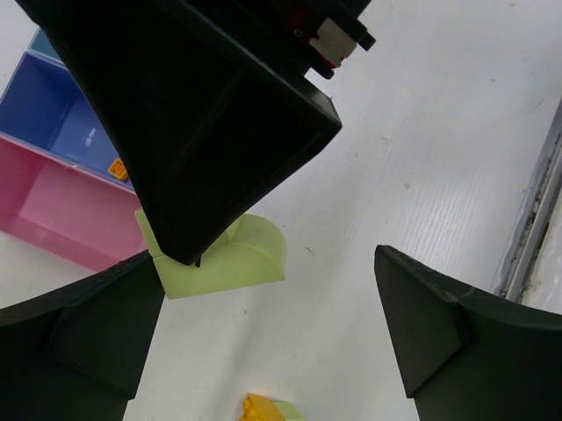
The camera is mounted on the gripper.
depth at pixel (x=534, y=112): 0.36 metres
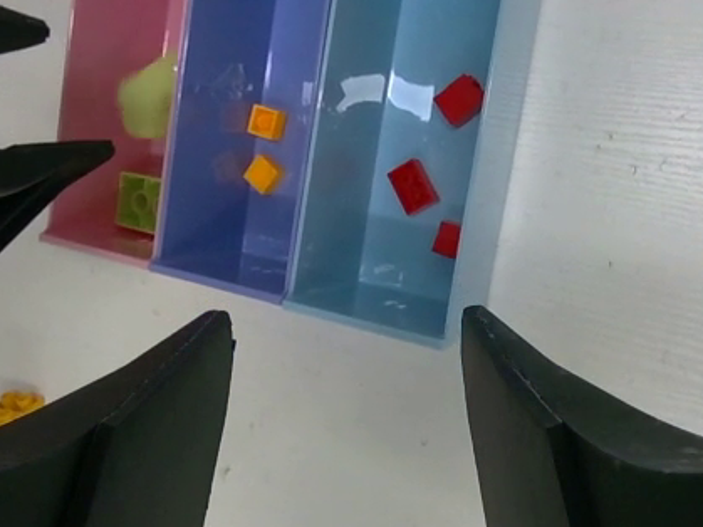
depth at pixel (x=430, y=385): 0.34 metres
